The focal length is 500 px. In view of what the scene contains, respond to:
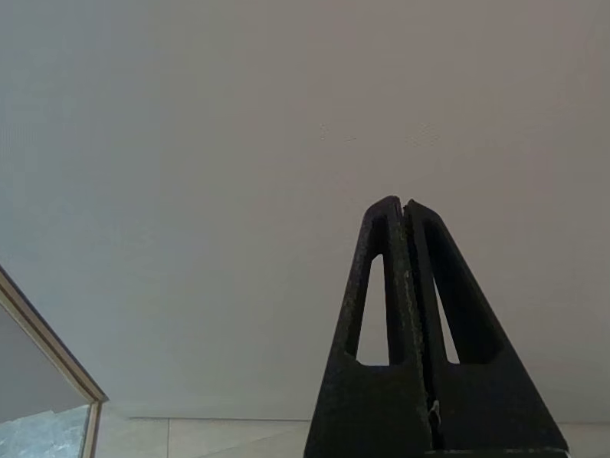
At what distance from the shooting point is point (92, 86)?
1.651 ft

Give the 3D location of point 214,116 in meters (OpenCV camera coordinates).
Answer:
(-0.086, -0.110, 0.504)

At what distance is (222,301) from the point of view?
690 mm

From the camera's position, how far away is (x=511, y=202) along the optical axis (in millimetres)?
518

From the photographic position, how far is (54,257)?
0.676 meters

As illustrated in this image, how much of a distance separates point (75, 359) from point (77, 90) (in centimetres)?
50.3

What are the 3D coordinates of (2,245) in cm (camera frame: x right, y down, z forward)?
(-38.0, 2.2, 67.6)

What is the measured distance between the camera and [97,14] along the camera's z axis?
455mm

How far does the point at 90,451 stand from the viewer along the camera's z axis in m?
0.905

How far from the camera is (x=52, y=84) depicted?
1.670 feet

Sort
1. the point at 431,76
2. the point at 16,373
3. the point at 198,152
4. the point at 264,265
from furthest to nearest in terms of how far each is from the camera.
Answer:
the point at 16,373 → the point at 264,265 → the point at 198,152 → the point at 431,76

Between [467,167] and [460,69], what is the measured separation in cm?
10.6

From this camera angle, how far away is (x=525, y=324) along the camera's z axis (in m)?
0.641

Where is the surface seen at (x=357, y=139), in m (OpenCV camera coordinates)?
(0.055, -0.089, 0.497)

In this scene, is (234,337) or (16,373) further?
(16,373)

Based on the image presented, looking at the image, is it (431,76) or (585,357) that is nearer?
(431,76)

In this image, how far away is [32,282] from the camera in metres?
0.719

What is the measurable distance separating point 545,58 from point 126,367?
74.1 cm

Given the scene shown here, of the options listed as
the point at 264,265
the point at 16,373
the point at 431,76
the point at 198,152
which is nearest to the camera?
the point at 431,76

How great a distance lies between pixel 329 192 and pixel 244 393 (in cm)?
44.8

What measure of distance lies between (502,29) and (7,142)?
1.675 ft

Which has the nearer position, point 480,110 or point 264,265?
point 480,110

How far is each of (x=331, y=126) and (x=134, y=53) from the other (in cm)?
19.1
